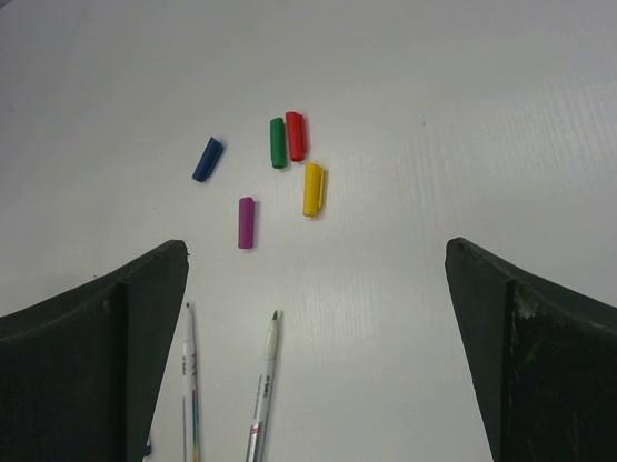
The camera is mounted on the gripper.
<question>Swiping the blue cap located at [214, 150] away from the gripper: right or left, from the camera's view?</question>
<answer>left</answer>
<question>With zero at the image's left edge, would a horizontal ruler reading at the blue cap located at [214, 150] exceed one at the yellow cap located at [315, 172]?</question>
<answer>no</answer>
